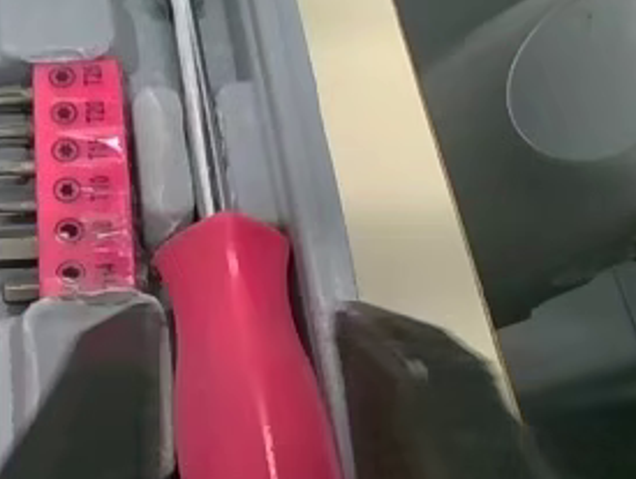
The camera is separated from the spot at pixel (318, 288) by 5.6 inches.
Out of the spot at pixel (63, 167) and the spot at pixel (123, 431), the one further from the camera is the spot at pixel (63, 167).
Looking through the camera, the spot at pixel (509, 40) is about 11.8 inches away.
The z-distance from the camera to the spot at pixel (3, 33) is 6.1 inches.
